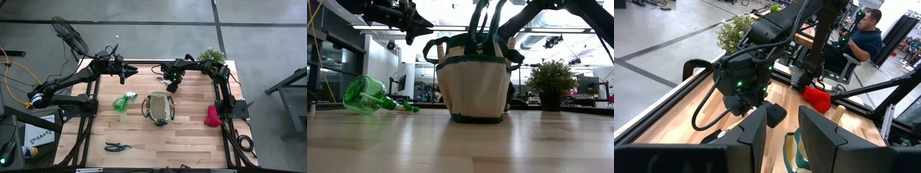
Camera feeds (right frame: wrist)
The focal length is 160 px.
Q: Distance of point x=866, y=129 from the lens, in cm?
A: About 66cm from the camera.
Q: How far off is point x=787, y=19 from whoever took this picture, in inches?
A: It's 12in away.
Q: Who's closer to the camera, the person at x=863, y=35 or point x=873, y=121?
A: Point x=873, y=121 is in front.
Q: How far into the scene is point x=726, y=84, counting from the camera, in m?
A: Maybe 0.29m.
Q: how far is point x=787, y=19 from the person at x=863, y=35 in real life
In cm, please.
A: roughly 206cm
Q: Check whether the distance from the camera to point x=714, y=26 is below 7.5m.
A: Yes
